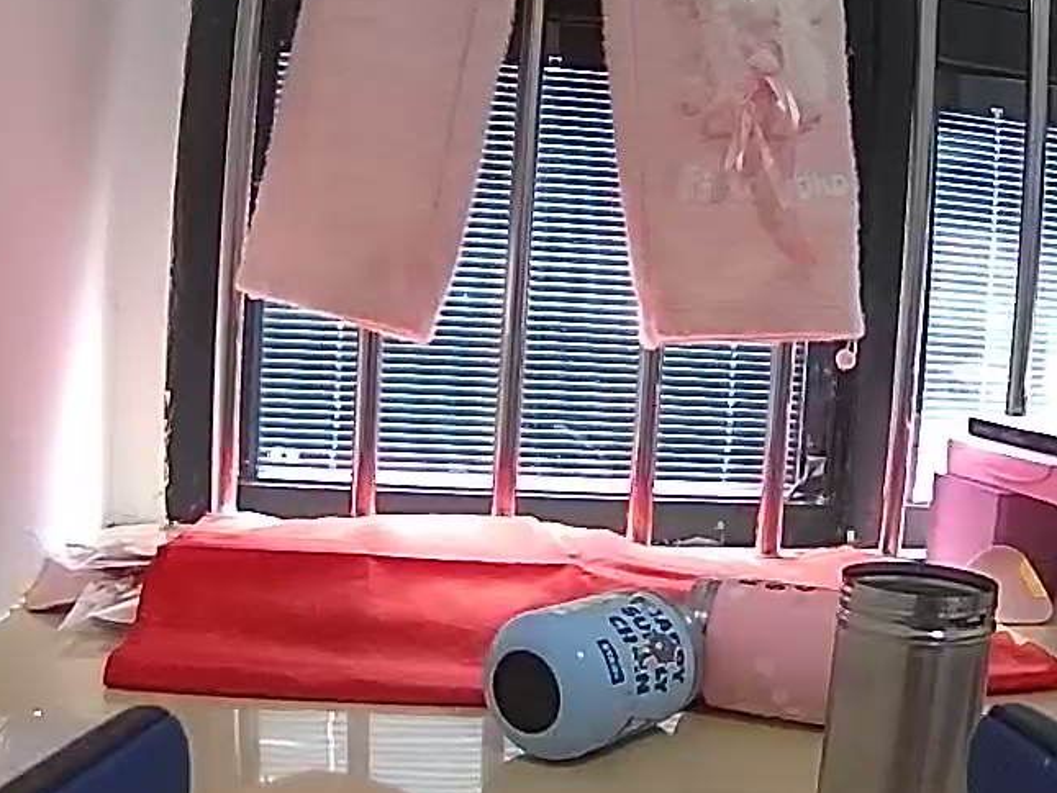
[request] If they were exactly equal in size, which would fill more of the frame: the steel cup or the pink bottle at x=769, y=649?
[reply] the steel cup
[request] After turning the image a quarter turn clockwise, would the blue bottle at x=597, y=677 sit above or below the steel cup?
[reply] above
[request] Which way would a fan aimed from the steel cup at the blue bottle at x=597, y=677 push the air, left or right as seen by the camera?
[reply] left
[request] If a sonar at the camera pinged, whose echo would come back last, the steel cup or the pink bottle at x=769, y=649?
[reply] the pink bottle
